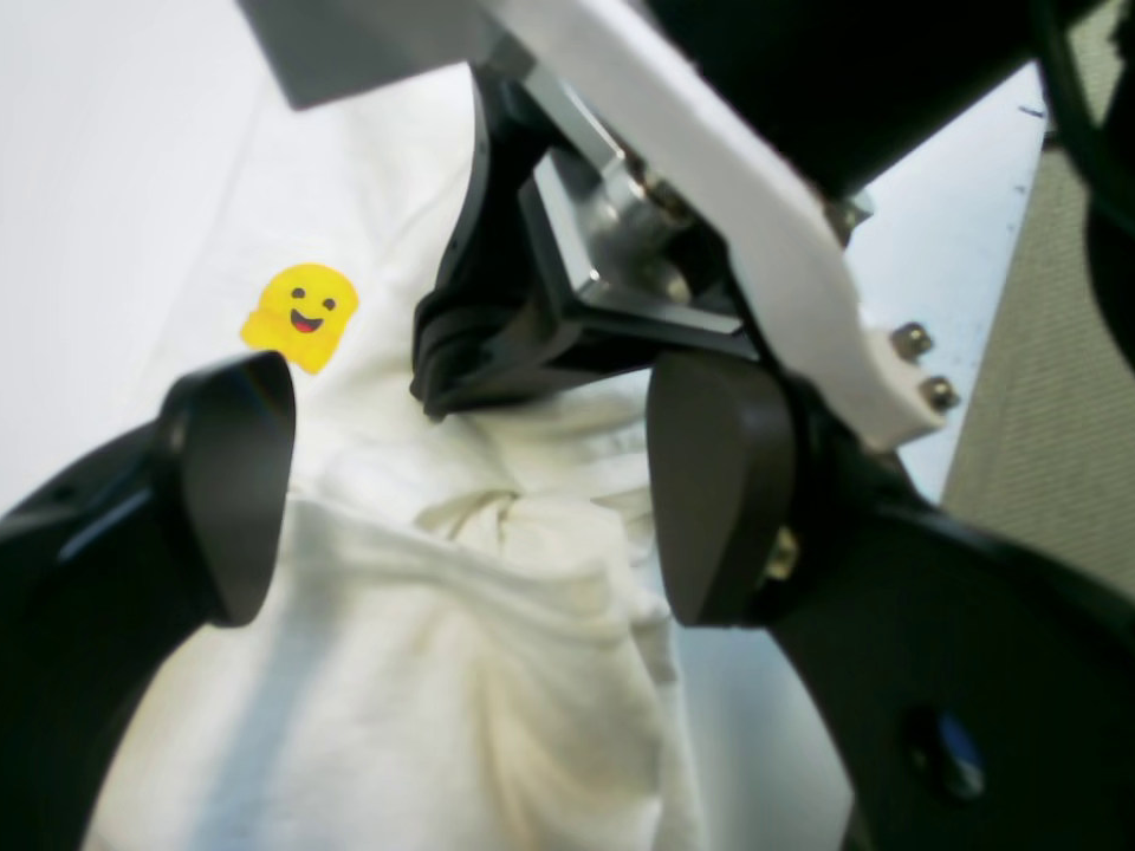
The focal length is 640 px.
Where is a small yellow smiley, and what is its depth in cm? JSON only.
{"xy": [300, 317], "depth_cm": 19.8}
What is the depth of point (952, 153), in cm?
20.6
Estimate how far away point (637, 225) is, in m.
0.108
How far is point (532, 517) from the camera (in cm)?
16.7
